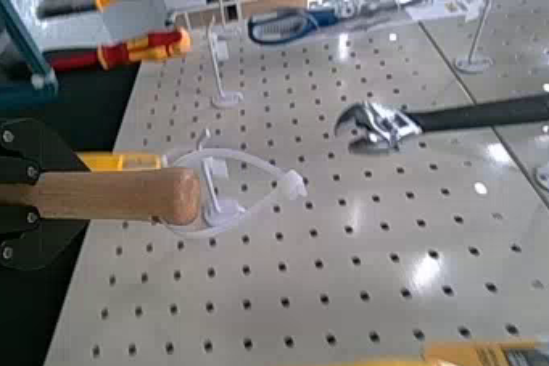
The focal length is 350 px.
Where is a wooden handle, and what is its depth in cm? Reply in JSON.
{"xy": [145, 195], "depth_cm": 10.7}
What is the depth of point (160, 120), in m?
0.43
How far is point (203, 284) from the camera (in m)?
0.28
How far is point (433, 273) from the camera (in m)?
0.26
